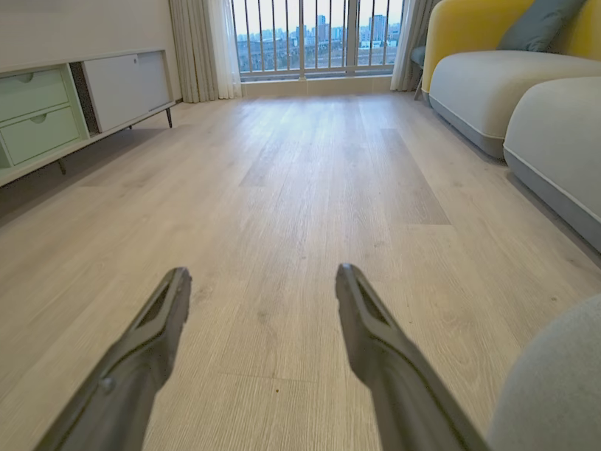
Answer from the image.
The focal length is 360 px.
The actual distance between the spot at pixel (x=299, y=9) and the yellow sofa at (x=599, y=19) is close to 2.44 m.
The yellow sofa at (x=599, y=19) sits 1.79 m from the camera.
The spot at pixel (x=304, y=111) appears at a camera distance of 2.82 m.
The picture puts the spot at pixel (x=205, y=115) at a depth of 2.86 m.
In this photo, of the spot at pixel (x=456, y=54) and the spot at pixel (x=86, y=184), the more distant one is the spot at pixel (x=456, y=54).
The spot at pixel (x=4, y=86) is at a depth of 1.15 m.
